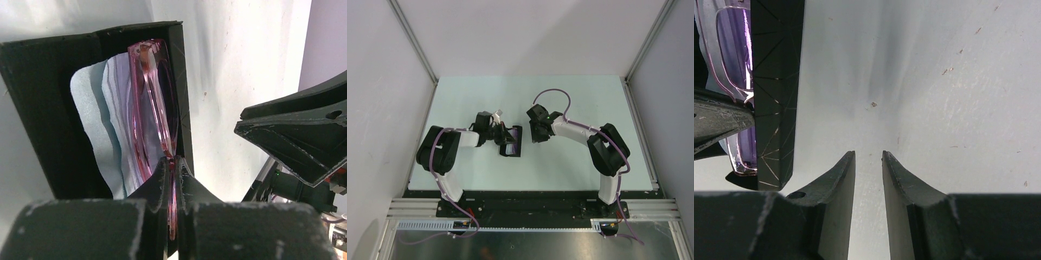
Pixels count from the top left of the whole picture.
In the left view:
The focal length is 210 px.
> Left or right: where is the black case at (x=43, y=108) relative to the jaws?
left
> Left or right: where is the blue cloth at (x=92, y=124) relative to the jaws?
left
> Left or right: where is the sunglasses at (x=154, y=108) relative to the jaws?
left
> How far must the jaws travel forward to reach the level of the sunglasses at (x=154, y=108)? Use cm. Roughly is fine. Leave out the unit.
1
